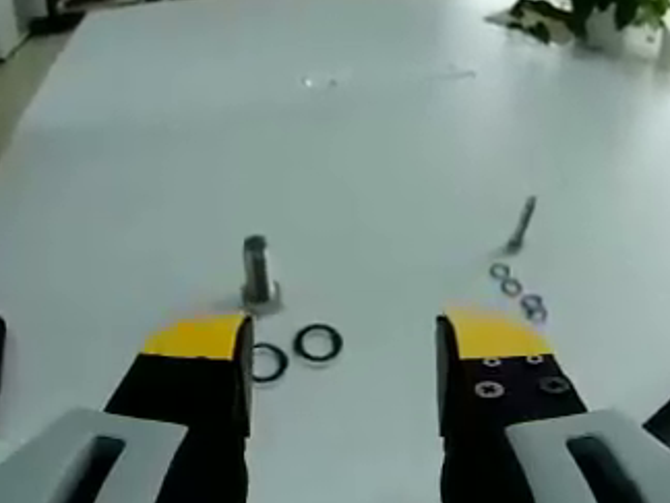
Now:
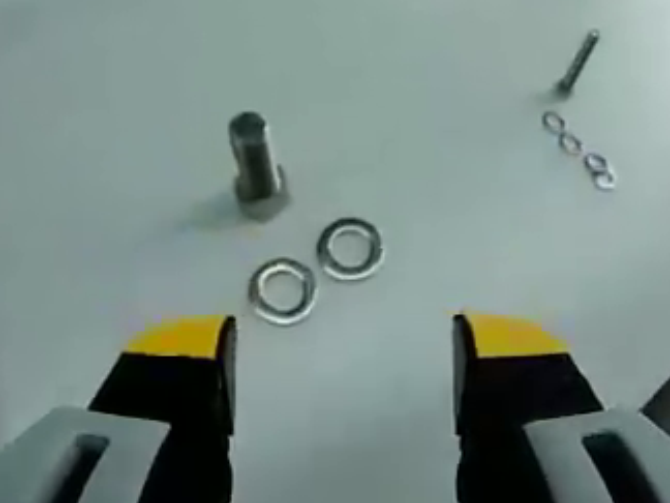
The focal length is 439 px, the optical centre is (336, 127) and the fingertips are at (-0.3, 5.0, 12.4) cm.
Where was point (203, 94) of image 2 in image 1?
[227, 224]
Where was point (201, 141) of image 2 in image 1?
[220, 257]
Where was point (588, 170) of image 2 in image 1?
[524, 308]
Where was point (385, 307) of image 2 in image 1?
[338, 387]
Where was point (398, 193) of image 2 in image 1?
[362, 312]
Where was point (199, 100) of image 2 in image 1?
[223, 228]
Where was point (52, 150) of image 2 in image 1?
[102, 243]
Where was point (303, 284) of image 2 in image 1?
[278, 363]
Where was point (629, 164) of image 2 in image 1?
[564, 304]
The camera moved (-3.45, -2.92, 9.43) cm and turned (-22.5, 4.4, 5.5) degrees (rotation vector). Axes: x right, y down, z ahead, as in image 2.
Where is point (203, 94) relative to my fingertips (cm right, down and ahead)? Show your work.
Match in image 1: (227, 224)
Lens distortion: too large to triangulate
Depth by eye ≈ 29.4 cm
Right of the camera ≈ -9.2 cm
Down from the camera ≈ -2.3 cm
Offset = (right, down, depth) − fingertips = (-9.2, -2.3, 29.4) − (-0.3, 5.0, 12.4) = (-8.9, -7.3, 17.0) cm
Would the fingertips close on that exact spot? no
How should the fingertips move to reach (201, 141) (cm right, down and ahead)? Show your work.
Match in image 1: (220, 257)
Lens distortion: too large to triangulate
Depth by eye ≈ 27.0 cm
Right of the camera ≈ -8.6 cm
Down from the camera ≈ 0.9 cm
Offset = (right, down, depth) − fingertips = (-8.6, 0.9, 27.0) − (-0.3, 5.0, 12.4) = (-8.3, -4.1, 14.6) cm
Would the fingertips close on that exact spot? no
